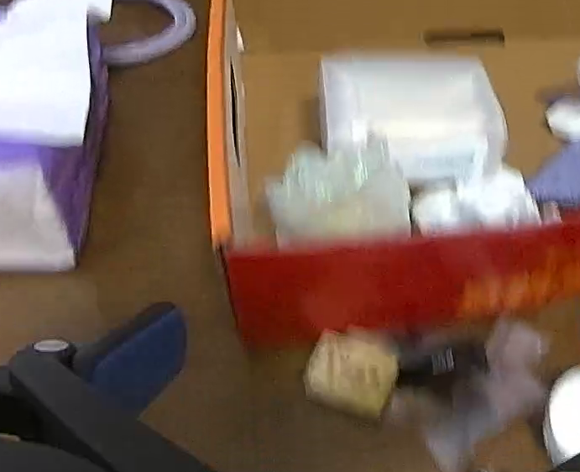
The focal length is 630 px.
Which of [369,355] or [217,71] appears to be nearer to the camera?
[369,355]

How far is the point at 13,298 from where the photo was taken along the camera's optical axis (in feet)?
0.921

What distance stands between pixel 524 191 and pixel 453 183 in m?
0.035

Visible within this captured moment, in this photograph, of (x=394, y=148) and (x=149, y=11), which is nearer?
(x=394, y=148)

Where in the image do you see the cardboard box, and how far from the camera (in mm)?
[559, 270], 235 mm

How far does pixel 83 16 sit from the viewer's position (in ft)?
0.890

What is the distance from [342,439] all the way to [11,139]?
18.0 centimetres

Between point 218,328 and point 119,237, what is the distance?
0.074 metres

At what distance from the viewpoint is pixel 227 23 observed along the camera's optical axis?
0.321 m

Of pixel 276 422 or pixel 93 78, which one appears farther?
pixel 93 78

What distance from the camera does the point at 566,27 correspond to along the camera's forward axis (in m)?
0.405

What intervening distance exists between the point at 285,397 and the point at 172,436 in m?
0.048

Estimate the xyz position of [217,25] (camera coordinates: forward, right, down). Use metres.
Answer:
(0.293, -0.037, -0.101)

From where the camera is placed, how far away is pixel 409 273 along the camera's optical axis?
0.721 feet

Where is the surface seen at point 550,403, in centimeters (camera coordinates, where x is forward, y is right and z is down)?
(21.9, 9.7, 6.7)

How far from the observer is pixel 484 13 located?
394 millimetres

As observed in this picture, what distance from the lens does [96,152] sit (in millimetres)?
328

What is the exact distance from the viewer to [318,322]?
0.792ft
